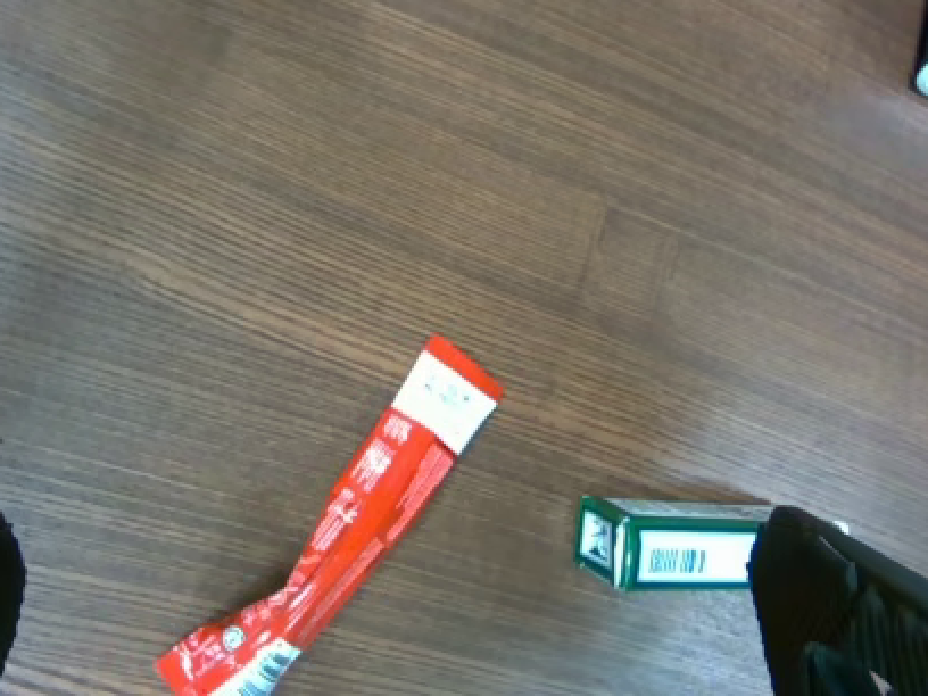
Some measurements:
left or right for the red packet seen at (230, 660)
Hmm, left.
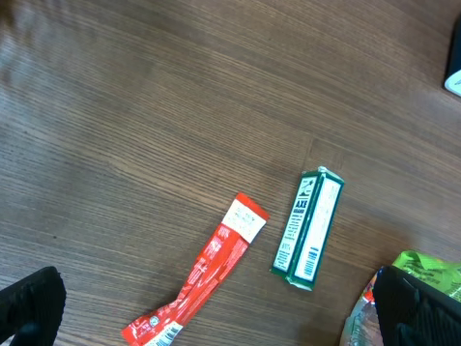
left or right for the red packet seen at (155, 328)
Hmm, left.
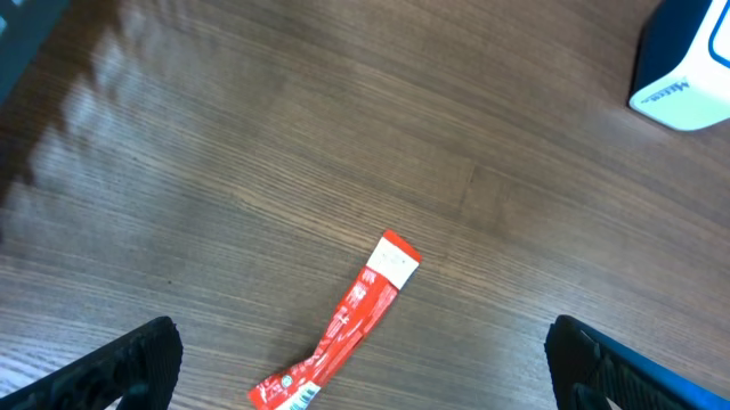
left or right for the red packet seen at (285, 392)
Hmm, left.
